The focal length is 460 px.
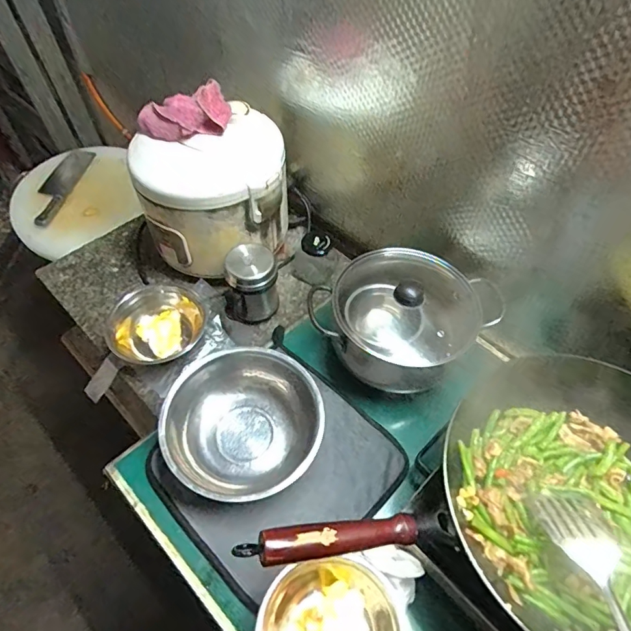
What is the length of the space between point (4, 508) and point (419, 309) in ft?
4.741

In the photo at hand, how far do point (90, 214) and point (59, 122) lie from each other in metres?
0.899

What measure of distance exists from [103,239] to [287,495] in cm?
65.3

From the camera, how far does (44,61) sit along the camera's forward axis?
1.365 meters

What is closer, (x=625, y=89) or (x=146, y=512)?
(x=625, y=89)

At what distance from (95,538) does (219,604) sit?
1.001 meters

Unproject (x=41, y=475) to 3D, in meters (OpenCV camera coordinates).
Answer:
(-0.873, 0.511, 1.462)

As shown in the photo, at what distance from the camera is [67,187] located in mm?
1163

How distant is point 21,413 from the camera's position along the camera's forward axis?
159.0 cm

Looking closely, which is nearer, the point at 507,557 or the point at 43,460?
the point at 507,557

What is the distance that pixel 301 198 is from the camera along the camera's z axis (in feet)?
3.152

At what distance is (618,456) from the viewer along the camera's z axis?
59.5 cm

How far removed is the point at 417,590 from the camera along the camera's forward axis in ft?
1.826

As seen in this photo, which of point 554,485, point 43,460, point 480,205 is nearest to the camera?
point 554,485

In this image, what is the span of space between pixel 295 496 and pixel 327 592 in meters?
0.122

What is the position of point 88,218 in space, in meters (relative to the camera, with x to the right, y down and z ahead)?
(-0.555, -0.236, 1.120)

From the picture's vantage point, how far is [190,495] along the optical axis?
623 millimetres

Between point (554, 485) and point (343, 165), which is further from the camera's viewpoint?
point (343, 165)

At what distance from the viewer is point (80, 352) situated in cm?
105.5

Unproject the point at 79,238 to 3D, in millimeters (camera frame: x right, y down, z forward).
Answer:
(-583, -190, 1132)

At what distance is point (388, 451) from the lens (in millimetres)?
671

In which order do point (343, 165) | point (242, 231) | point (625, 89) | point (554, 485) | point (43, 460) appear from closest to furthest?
point (625, 89) → point (554, 485) → point (242, 231) → point (343, 165) → point (43, 460)

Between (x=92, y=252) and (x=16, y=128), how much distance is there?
1.741 metres
